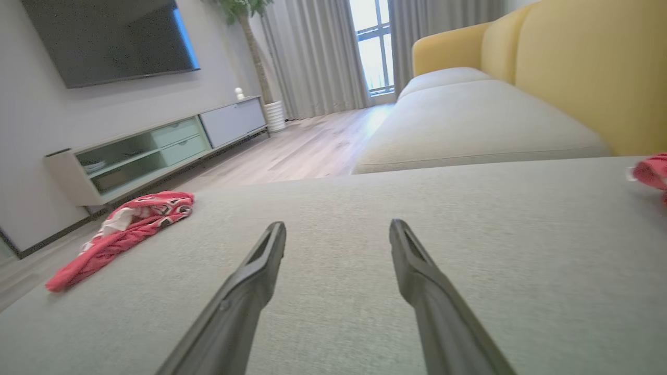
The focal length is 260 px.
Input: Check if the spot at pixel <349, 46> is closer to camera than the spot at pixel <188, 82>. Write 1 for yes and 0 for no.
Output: 0
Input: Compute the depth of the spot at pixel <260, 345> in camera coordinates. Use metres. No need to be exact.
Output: 0.2 meters
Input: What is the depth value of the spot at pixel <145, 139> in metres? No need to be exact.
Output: 2.0 meters
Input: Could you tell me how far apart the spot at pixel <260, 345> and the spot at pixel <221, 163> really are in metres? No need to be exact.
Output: 2.6 meters
